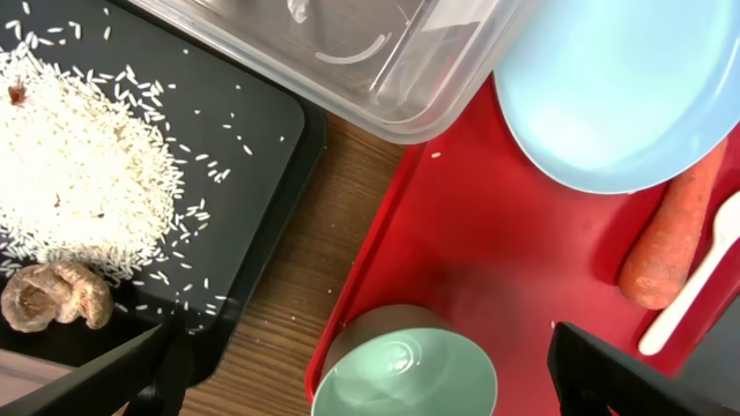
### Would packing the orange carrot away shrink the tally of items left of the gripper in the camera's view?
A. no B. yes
A

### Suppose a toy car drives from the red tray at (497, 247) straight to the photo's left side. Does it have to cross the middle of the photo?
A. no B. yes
B

